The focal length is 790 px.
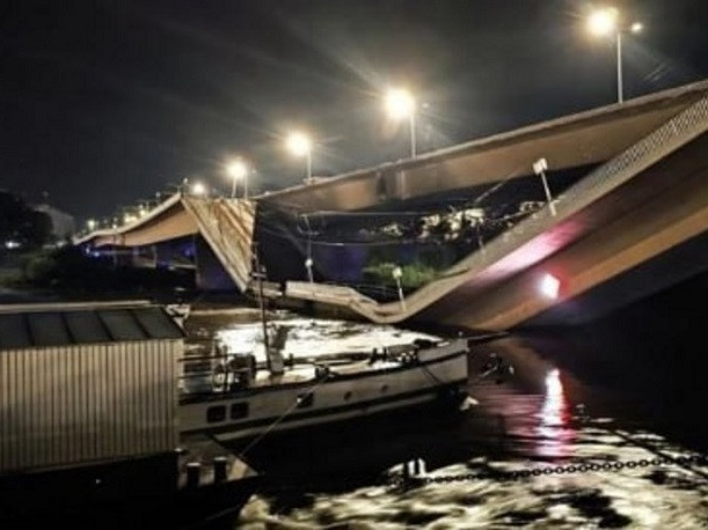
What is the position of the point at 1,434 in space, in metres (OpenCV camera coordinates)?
(-6.19, 2.98, 13.84)

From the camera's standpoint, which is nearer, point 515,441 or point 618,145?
point 515,441

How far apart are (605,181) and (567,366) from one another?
7.56 metres

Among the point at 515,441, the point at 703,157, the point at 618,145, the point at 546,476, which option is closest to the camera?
the point at 546,476

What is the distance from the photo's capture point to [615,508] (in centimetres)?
1553

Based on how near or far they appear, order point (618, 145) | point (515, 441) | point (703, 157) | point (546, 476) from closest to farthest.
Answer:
point (546, 476), point (515, 441), point (703, 157), point (618, 145)

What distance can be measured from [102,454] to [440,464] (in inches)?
319

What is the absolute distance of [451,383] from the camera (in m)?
24.9

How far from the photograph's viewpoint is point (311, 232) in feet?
206

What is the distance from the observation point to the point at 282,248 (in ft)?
205

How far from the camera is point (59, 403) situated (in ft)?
46.4

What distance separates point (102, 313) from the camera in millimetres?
15990

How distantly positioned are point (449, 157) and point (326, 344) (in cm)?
1545

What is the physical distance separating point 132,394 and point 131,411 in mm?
327

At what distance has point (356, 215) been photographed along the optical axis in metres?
60.3

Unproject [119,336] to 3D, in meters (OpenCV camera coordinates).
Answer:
(-4.41, 1.34, 14.86)

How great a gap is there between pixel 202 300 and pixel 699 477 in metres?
55.4

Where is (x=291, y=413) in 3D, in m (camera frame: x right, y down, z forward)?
(-1.67, 3.97, 21.04)

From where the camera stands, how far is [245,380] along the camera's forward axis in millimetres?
21048

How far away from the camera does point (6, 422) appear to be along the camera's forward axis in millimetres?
13836

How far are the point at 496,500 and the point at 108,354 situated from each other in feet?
26.9

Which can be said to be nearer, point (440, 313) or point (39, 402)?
point (39, 402)

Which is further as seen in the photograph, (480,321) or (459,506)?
(480,321)
